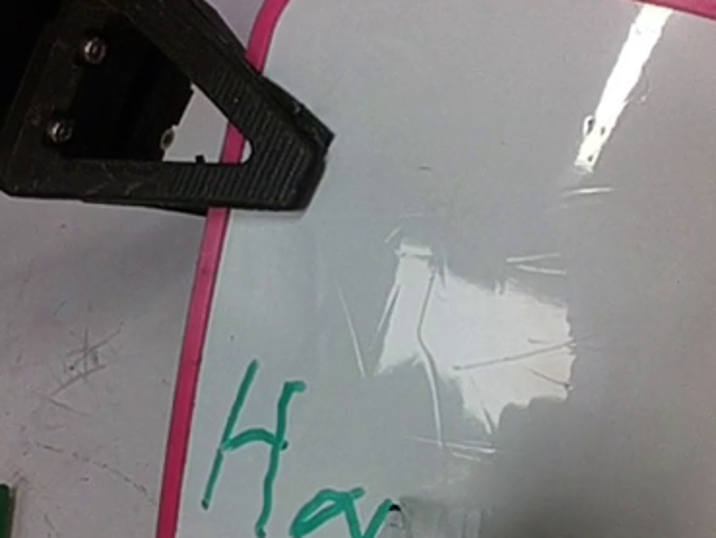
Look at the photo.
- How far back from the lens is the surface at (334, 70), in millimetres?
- The surface at (334, 70) sits about 150 millimetres away.
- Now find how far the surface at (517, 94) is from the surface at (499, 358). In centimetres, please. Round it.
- ~6 centimetres
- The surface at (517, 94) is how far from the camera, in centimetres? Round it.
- Close to 14 centimetres.
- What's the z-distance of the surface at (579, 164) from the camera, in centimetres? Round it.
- Depth: 13 centimetres.
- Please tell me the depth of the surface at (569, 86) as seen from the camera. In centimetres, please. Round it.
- Close to 13 centimetres.
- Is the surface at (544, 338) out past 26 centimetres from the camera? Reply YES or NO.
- NO
